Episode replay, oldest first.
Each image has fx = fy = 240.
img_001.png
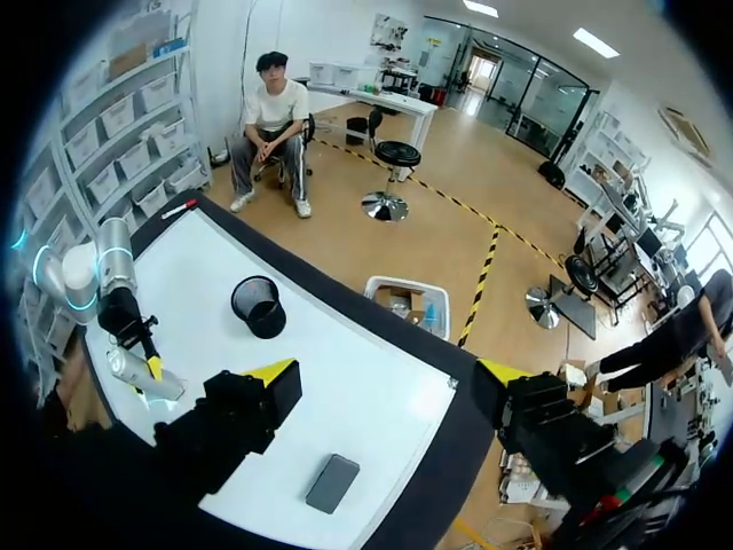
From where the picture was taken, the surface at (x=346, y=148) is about 245 centimetres away.
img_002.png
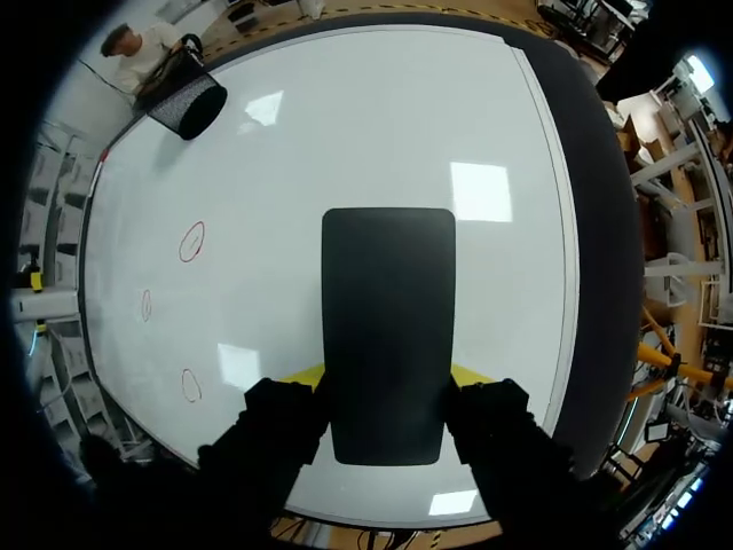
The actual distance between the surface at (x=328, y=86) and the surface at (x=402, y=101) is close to 8 centimetres.
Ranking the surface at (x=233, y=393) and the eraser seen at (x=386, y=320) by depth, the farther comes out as the surface at (x=233, y=393).
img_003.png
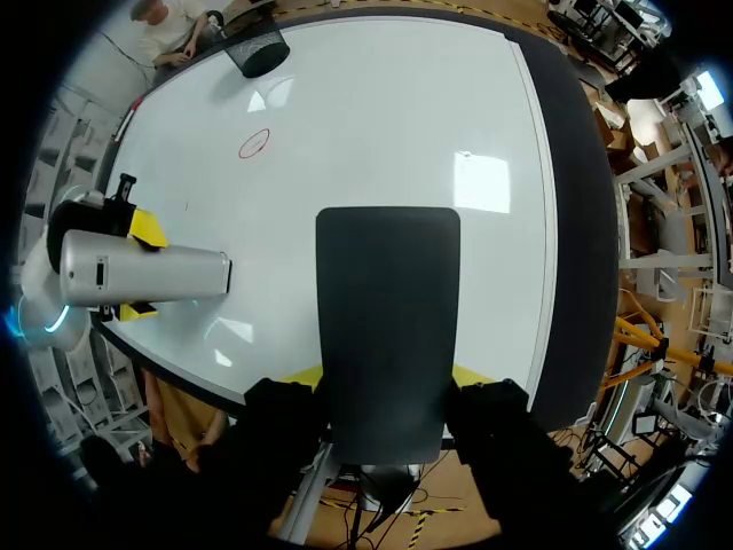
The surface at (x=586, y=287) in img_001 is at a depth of 115 centimetres.
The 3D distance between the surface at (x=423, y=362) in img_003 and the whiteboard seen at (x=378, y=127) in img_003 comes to 23 centimetres.
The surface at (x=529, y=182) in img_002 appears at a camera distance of 16 centimetres.
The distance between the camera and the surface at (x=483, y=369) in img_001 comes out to 9 centimetres.
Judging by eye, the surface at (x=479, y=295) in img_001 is 157 centimetres from the camera.
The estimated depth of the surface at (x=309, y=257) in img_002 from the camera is 17 centimetres.
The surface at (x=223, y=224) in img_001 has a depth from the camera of 57 centimetres.
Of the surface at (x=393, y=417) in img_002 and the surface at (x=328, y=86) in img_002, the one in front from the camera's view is the surface at (x=393, y=417) in img_002.
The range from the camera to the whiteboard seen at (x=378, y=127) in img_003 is 22 centimetres.
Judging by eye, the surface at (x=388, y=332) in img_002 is 9 centimetres from the camera.
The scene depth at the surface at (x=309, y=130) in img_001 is 163 centimetres.
